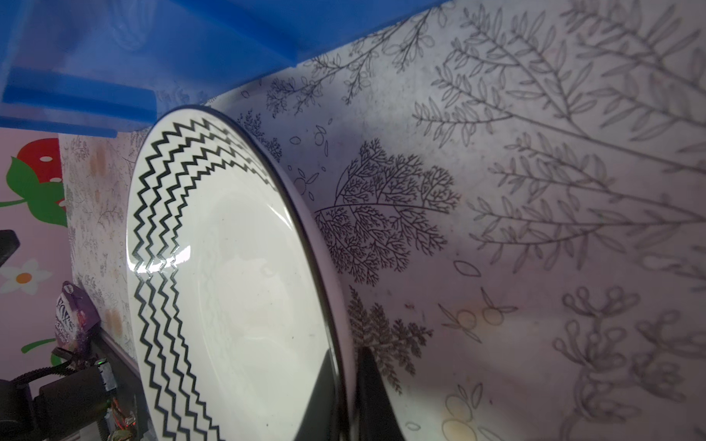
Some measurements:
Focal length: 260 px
Prompt: Could you figure out which of the spot at pixel (563, 9) and the spot at pixel (261, 228) is farther away?
Response: the spot at pixel (261, 228)

Prompt: Determine whether the spot at pixel (183, 207) or the spot at pixel (356, 177) is closer to the camera.
Response: the spot at pixel (356, 177)

Prompt: how far away is the spot at pixel (71, 279) from the camera in this shot
I need it in cm.
Response: roughly 53.3 centimetres

